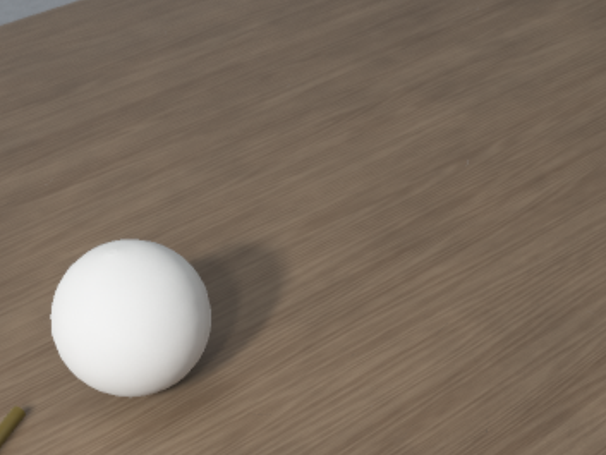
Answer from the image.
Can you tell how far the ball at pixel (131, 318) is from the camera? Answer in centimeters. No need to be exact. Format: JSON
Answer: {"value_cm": 39}
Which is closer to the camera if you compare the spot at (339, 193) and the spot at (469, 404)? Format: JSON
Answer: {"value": "spot at (469, 404)"}
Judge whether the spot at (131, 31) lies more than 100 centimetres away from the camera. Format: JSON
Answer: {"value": false}
